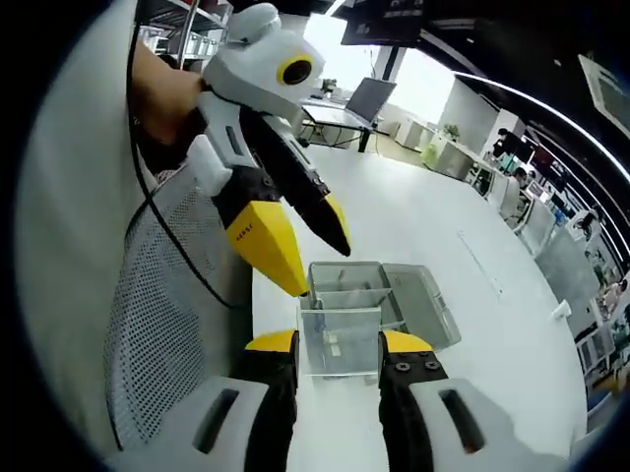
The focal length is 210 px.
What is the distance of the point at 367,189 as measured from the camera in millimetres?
603

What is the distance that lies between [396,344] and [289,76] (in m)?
0.169

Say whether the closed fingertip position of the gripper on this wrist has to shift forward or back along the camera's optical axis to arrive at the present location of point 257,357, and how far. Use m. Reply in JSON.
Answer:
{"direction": "back", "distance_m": 0.054}

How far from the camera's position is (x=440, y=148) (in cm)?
335.0

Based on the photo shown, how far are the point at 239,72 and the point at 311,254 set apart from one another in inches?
12.24

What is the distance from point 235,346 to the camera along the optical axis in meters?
0.226

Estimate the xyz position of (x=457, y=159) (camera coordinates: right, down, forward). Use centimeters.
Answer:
(253.9, -161.3, 343.7)

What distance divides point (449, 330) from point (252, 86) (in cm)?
39.9

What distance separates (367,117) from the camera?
2.671 ft

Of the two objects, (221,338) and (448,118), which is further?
(448,118)

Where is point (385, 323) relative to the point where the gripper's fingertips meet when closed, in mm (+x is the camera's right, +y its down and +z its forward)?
(70, 72, 162)

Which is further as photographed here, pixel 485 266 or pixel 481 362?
pixel 485 266

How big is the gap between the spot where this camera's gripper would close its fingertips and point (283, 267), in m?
0.066

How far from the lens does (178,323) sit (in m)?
0.164

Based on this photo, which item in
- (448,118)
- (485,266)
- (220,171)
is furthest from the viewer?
(448,118)

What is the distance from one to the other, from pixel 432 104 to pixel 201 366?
18.369 feet

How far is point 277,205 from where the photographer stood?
0.299 ft

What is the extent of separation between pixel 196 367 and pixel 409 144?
5.009 metres

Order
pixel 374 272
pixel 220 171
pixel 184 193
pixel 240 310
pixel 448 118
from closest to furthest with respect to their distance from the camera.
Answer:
1. pixel 220 171
2. pixel 184 193
3. pixel 240 310
4. pixel 374 272
5. pixel 448 118

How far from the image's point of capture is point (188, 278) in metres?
0.198

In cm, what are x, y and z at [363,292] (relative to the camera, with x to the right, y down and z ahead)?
(4.4, 7.3, 27.6)

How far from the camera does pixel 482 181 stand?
10.649 ft

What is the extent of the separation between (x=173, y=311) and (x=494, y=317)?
599 millimetres

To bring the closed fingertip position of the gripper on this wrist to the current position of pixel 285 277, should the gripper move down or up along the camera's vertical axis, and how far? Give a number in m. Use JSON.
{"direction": "up", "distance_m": 0.038}

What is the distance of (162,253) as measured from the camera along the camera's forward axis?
165mm

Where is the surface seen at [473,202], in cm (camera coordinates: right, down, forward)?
(73.1, -19.1, 87.7)
